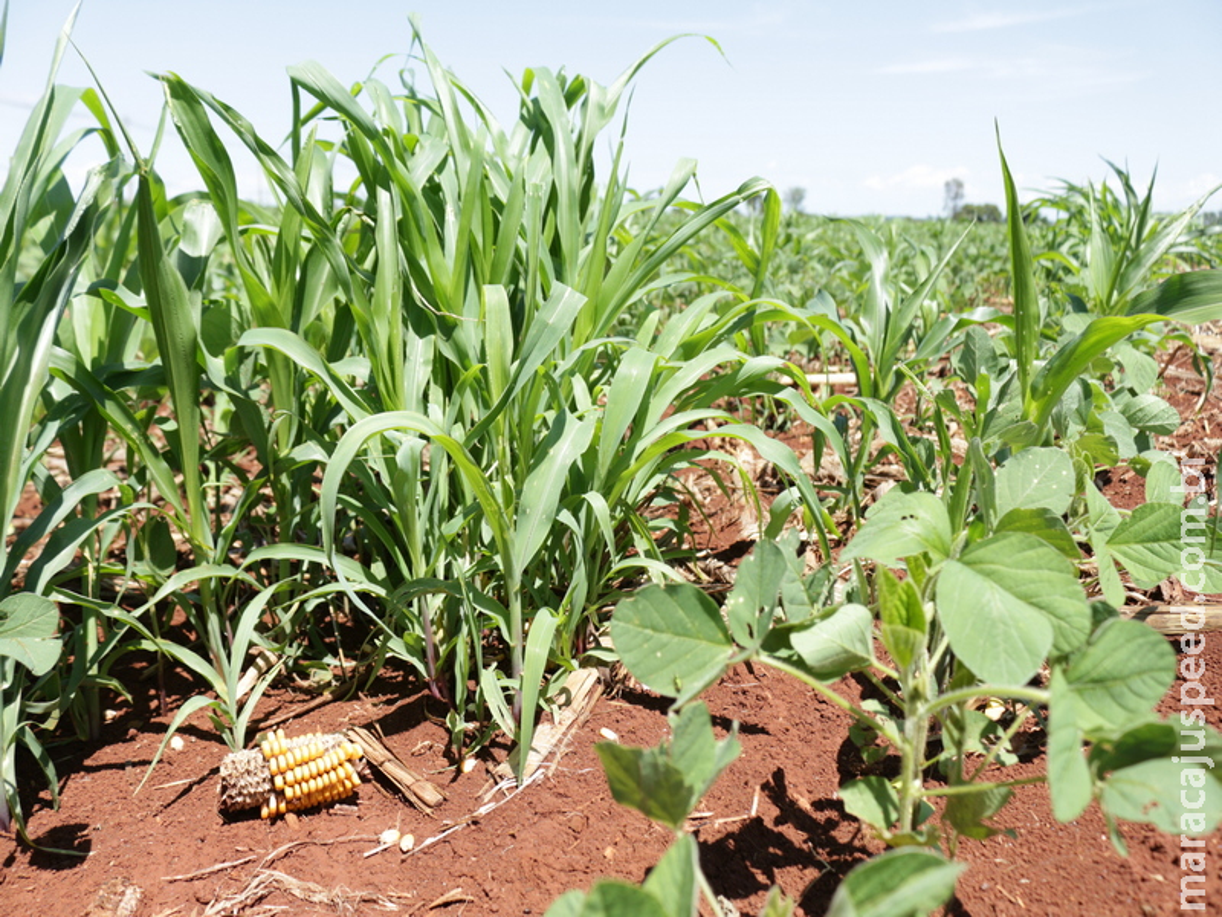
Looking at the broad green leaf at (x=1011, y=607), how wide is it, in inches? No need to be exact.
3 in
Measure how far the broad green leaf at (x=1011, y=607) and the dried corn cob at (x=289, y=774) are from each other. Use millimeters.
502 mm
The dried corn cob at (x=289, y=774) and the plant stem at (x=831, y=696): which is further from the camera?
the dried corn cob
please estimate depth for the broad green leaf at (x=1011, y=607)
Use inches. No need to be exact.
20 in
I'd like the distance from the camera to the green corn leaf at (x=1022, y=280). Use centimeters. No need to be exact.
78 cm
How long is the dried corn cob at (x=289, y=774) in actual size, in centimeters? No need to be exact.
10 cm
